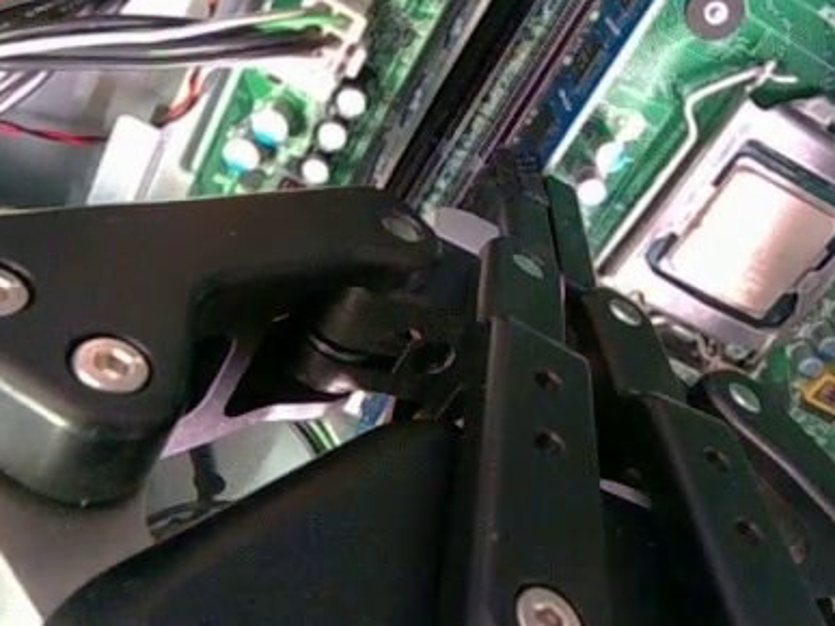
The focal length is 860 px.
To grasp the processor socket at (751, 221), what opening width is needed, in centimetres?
5.6 cm

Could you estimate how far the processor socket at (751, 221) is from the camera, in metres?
0.192 m

